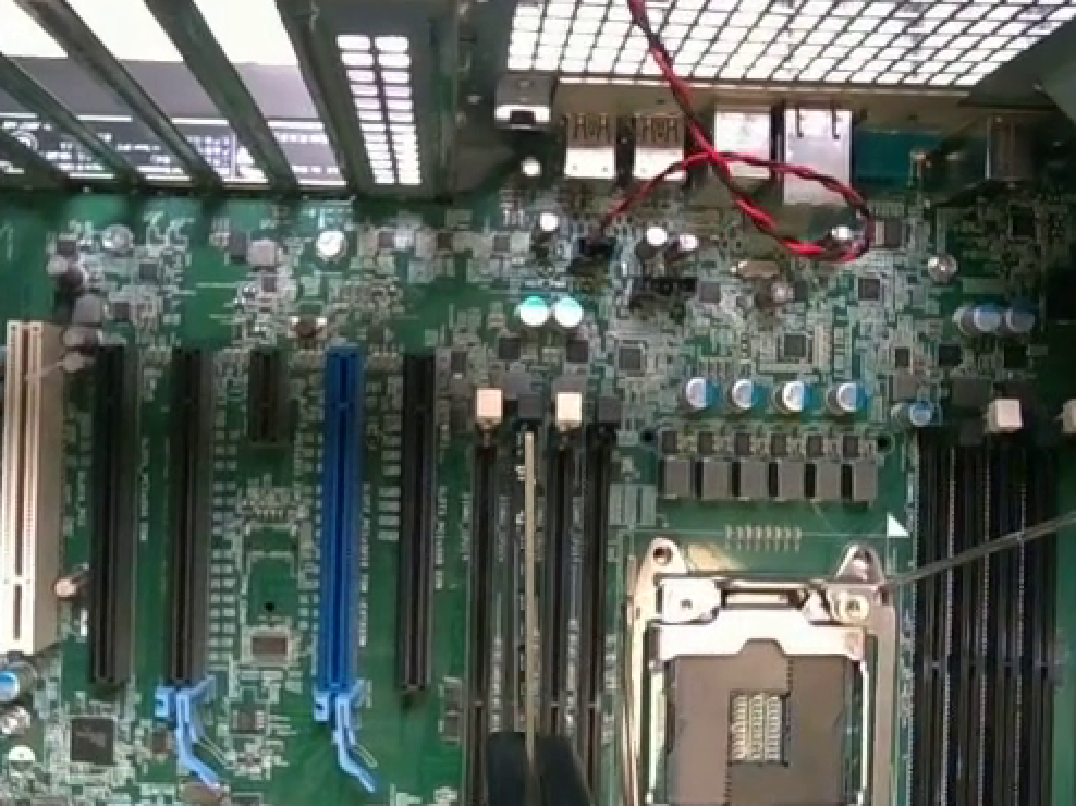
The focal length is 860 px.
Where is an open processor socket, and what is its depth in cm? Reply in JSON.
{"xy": [765, 700], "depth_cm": 23.6}
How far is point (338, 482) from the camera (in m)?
0.229
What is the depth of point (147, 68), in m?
0.161
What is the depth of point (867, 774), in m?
0.236
